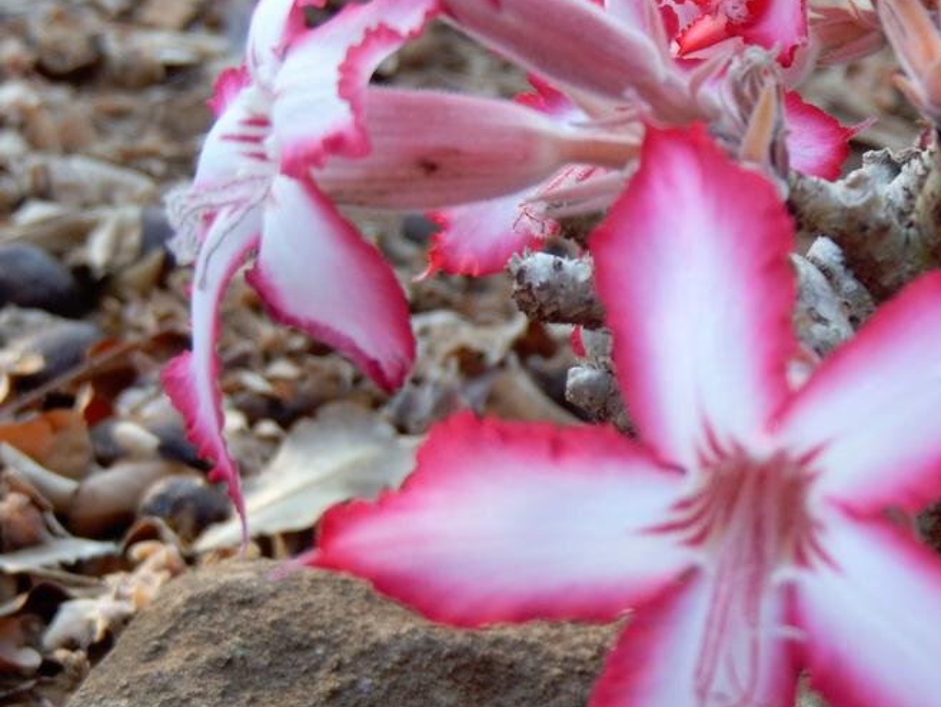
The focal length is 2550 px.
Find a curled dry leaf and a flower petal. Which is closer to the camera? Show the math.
Curled dry leaf: pixel (318, 474), depth: about 38.6 cm
Flower petal: pixel (515, 524), depth: about 18.1 cm
Comparison: 18.1 < 38.6
Answer: flower petal
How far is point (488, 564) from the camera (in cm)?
18.1
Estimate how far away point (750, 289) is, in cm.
17.8
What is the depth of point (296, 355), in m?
0.44
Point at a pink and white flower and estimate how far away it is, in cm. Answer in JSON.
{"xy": [755, 533], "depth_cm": 18.5}
